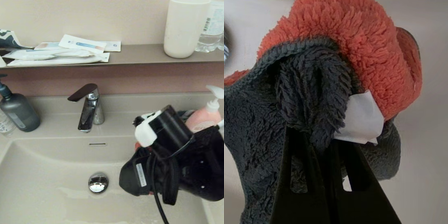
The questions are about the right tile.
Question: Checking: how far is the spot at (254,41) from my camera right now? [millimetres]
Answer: 317 mm.

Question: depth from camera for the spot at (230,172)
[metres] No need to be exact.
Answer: 0.33 m.

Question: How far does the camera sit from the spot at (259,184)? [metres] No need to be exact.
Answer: 0.13 m.

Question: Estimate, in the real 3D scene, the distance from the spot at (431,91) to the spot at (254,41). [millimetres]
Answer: 211 mm.

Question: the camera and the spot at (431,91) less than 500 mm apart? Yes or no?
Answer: Yes.

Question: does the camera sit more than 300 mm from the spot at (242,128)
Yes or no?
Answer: No.

